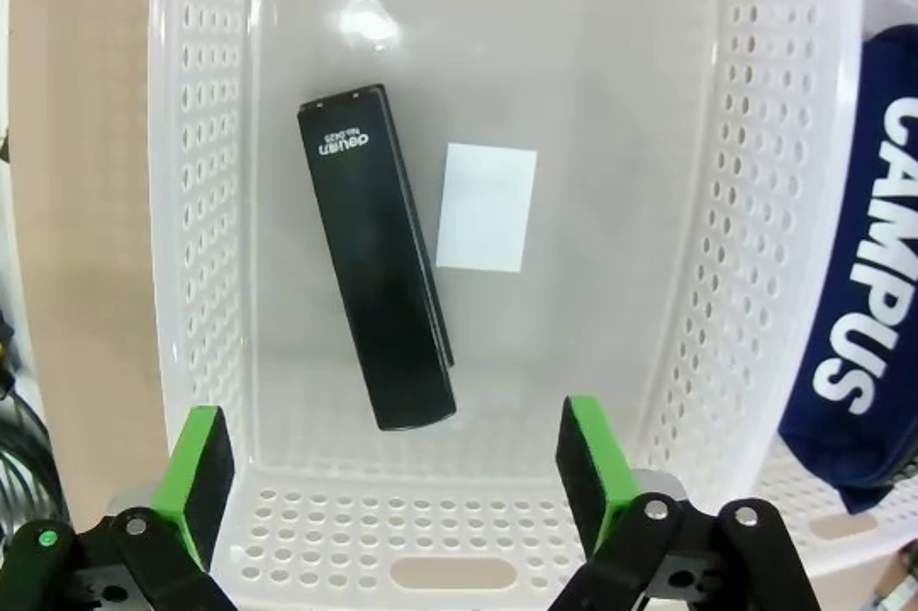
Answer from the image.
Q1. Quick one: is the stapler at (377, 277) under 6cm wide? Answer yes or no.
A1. Yes.

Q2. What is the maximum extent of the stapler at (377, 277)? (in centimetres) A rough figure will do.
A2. About 12cm.

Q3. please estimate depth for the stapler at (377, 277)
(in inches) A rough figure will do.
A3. About 8in.

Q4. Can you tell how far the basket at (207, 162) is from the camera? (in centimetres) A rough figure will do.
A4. About 20cm.

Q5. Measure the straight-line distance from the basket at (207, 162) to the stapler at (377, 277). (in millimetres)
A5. About 68mm.

